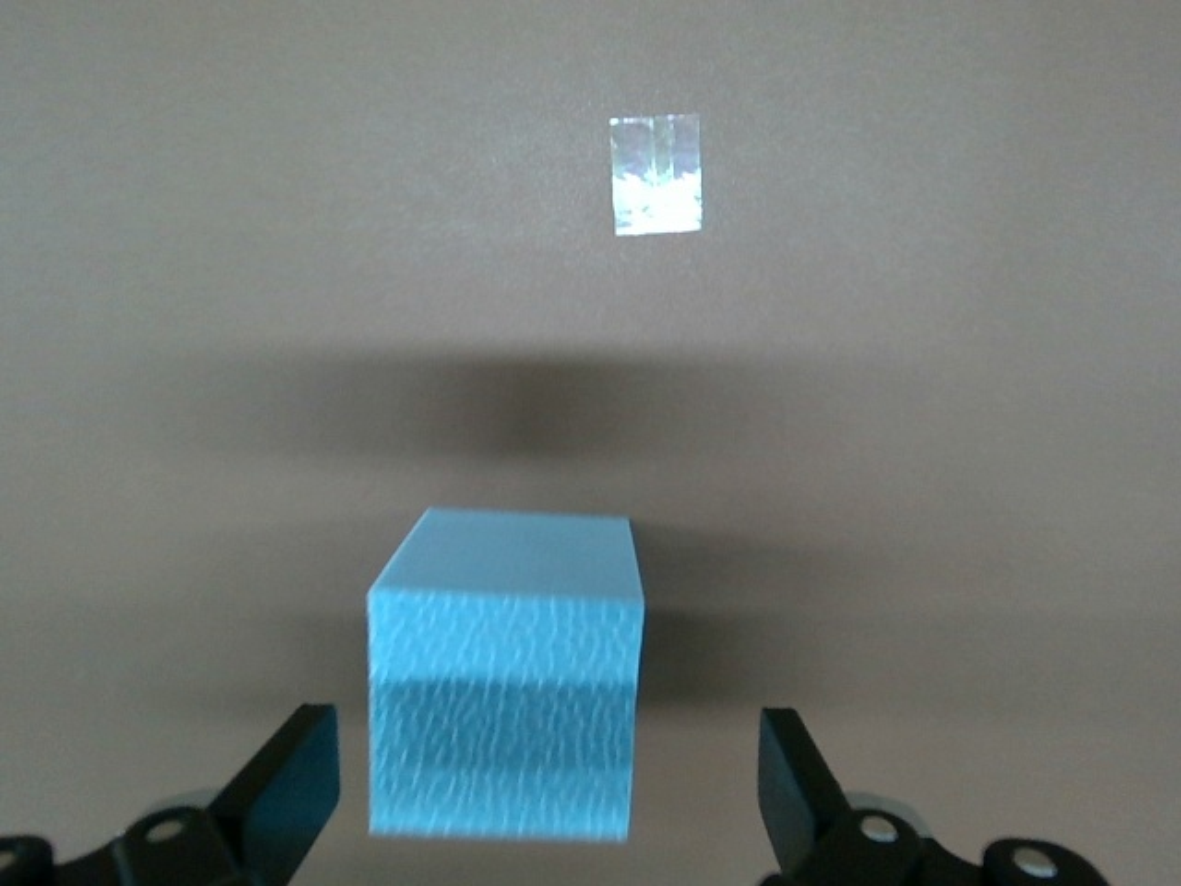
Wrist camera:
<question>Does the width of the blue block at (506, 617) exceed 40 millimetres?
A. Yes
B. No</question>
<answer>A. Yes</answer>
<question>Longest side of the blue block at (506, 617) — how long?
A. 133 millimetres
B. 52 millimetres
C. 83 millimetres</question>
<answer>C. 83 millimetres</answer>
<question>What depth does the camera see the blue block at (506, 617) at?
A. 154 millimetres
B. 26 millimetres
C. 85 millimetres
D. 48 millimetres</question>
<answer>A. 154 millimetres</answer>
